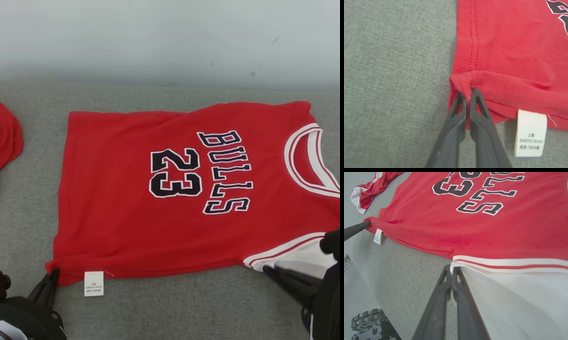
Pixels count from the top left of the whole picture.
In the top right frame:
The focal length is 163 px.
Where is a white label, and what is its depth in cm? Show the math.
Position in the image: (531, 133)
Edges: (528, 157), (533, 112)
Span in pixels = √((533 - 528)² + (157 - 112)²) = 45 px
Actual span ≈ 3.1 cm
Depth = focal length · actual span / span in pixels = 163 · 3.1 / 45 = 11.2 cm
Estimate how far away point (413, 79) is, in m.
0.110
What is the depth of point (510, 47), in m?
0.151
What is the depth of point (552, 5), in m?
0.218
